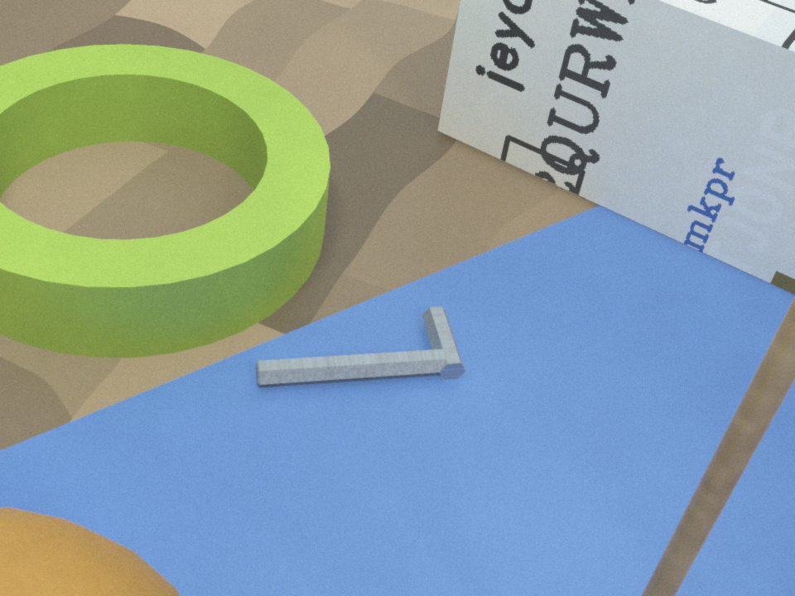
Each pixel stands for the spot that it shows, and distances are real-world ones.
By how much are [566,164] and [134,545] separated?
0.587 ft

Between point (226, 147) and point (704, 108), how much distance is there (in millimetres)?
141

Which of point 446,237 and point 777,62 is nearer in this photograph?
point 777,62

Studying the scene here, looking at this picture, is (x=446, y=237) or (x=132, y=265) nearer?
(x=132, y=265)

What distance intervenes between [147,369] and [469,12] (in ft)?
0.479

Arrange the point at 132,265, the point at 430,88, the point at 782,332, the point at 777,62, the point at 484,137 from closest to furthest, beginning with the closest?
the point at 782,332 < the point at 132,265 < the point at 777,62 < the point at 484,137 < the point at 430,88

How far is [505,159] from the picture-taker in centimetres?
34.3

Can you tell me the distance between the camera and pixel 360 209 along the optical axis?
318 mm

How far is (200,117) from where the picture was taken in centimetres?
32.1

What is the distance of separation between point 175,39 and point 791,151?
213mm

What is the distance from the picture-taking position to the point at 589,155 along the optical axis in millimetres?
324

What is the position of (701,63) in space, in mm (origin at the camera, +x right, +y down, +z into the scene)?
(83, -64, 288)

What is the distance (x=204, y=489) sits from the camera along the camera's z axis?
23.7 centimetres

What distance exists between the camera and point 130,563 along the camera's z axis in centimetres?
15.4

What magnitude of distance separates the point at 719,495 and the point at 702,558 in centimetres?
10.2

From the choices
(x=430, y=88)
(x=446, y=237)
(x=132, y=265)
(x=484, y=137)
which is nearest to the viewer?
(x=132, y=265)

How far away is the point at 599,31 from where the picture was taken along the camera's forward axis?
0.984 feet

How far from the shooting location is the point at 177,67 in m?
0.319

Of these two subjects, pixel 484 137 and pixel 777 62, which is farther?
pixel 484 137

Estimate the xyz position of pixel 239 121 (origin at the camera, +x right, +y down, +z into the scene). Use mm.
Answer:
(-46, -52, 311)

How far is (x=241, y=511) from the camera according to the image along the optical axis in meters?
0.234

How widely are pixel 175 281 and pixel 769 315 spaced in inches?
6.64

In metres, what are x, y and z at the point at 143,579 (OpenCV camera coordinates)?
(-0.037, 0.041, 0.152)
